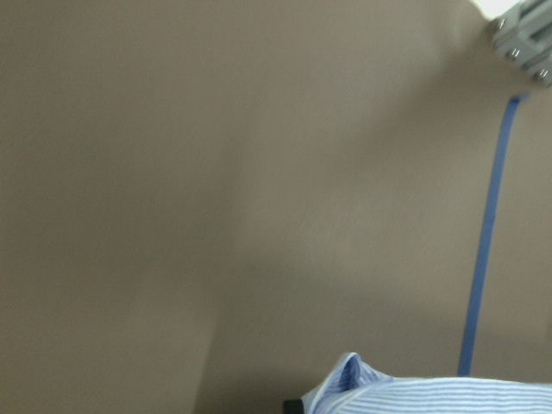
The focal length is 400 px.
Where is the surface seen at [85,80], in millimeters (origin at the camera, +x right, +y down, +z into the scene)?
(-101, -68, 213)

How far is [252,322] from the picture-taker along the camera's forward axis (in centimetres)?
21.7

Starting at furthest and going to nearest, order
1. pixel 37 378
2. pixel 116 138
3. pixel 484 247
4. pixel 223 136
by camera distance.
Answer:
1. pixel 484 247
2. pixel 223 136
3. pixel 116 138
4. pixel 37 378

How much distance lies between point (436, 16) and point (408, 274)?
203mm

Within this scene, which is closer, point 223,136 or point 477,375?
point 223,136

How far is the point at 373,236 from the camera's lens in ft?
0.831

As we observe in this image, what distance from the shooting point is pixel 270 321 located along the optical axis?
8.66 inches

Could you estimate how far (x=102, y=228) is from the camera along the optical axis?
0.201 metres

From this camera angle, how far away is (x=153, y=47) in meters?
0.229

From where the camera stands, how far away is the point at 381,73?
0.282 metres

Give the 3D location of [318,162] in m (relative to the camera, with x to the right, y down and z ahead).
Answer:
(0.026, -0.029, 0.251)

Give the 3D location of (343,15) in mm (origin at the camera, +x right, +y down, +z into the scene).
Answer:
(47, -136, 281)

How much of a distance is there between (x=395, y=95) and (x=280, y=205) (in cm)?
12.2

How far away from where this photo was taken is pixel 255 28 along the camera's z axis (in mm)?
255

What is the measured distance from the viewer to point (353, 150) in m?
0.262

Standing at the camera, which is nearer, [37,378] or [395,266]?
[37,378]

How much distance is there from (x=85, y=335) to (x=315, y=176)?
0.497ft

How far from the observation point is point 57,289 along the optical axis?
0.189 meters

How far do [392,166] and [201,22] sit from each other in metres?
0.151

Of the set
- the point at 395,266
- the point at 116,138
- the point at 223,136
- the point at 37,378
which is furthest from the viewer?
the point at 395,266

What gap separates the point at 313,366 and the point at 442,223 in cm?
13.1

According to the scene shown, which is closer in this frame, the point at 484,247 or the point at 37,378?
the point at 37,378

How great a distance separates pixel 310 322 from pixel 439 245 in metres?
0.107
